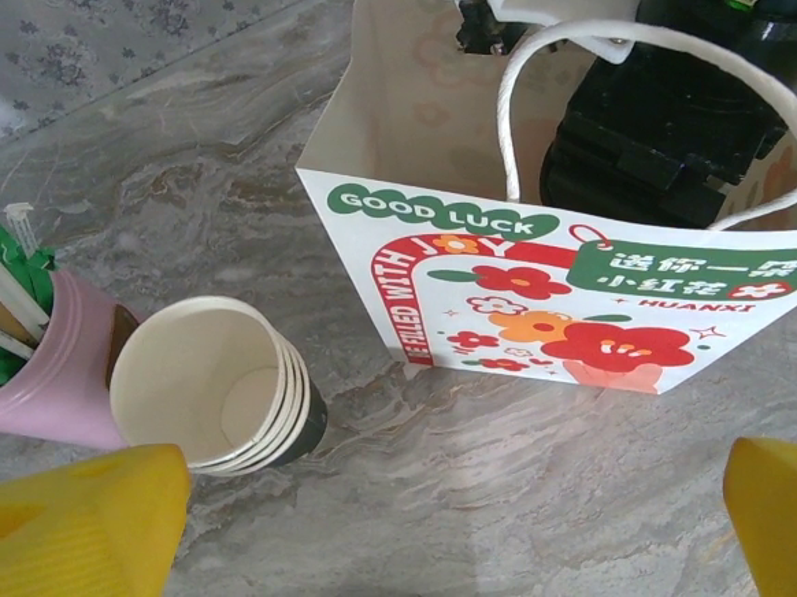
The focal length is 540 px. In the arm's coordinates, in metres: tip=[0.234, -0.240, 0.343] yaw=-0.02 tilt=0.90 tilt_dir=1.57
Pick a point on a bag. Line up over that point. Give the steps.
Bag: at (475, 281)
Going straight down, the gripper lands at: (462, 517)
Error right in the image ≈ 0.009 m
Error up in the image ≈ 0.101 m
Image right, in the arm's axes = (cos(yaw), sin(yaw)) = (cos(-0.02), sin(-0.02)) = (1.000, -0.020)
Image up, in the arm's axes = (-sin(yaw), cos(yaw)) = (0.020, 1.000)
Move = error right × image right + error up × image up = 0.009 × (1.000, -0.020) + 0.101 × (0.020, 1.000) = (0.011, 0.101) m
New position = tip + move = (0.234, -0.240) + (0.011, 0.101) = (0.245, -0.139) m
Length of the move = √(0.011² + 0.101²) = 0.102 m
Lined up before moving (within 0.02 m)? 0.102 ≥ 0.02, so no
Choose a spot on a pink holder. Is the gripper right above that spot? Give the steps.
Pink holder: at (56, 399)
Going straight down, the gripper lands at: (462, 517)
Error right in the image ≈ -0.234 m
Error up in the image ≈ 0.058 m
Image right, in the arm's axes = (cos(yaw), sin(yaw)) = (cos(-0.02), sin(-0.02)) = (1.000, -0.020)
Image up, in the arm's axes = (-sin(yaw), cos(yaw)) = (0.020, 1.000)
Move = error right × image right + error up × image up = -0.234 × (1.000, -0.020) + 0.058 × (0.020, 1.000) = (-0.233, 0.063) m
New position = tip + move = (0.234, -0.240) + (-0.233, 0.063) = (0.001, -0.177) m
Length of the move = √((-0.233)² + 0.063²) = 0.241 m
Lined up (within 0.02 m)? 0.241 ≥ 0.02, so no
